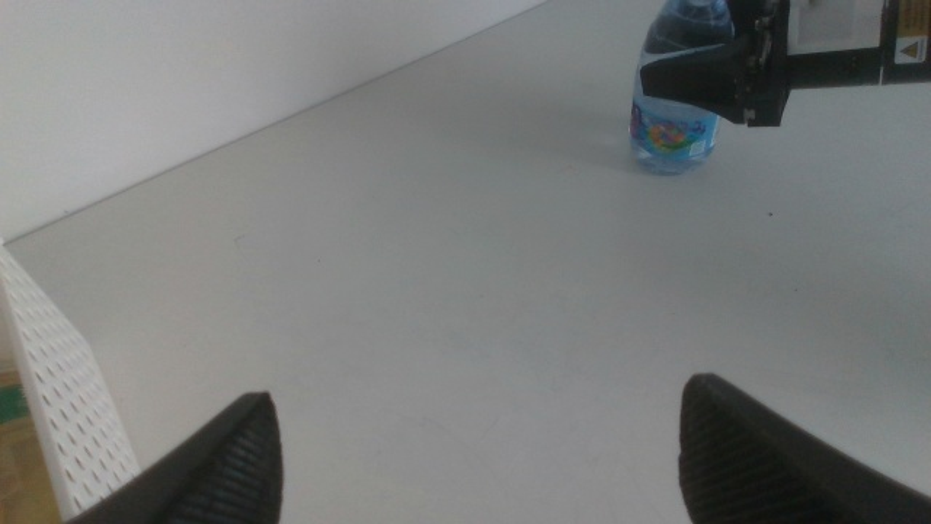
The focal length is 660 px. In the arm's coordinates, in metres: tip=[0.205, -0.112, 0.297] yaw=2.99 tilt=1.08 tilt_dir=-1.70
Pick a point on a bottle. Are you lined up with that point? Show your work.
Bottle: at (672, 131)
Spot straight below the gripper: below the picture
Offset right in the picture ≈ 0.136 m
Offset up in the picture ≈ 0.325 m
Picture right, in the arm's axes = (cos(yaw), sin(yaw)) = (cos(2.99), sin(2.99)) = (-0.989, 0.151)
Picture up, in the arm's axes = (-sin(yaw), cos(yaw)) = (-0.151, -0.989)
Move = offset right · picture right + offset up · picture up = 0.136 · (-0.989, 0.151) + 0.325 · (-0.151, -0.989) = (-0.184, -0.301) m
Target = tip + move = (0.205, -0.112) + (-0.184, -0.301) = (0.021, -0.413) m
Distance to move = √((-0.184)² + (-0.301)²) = 0.353 m
Lined up (within 0.02 m)? 0.353 ≥ 0.02, so no
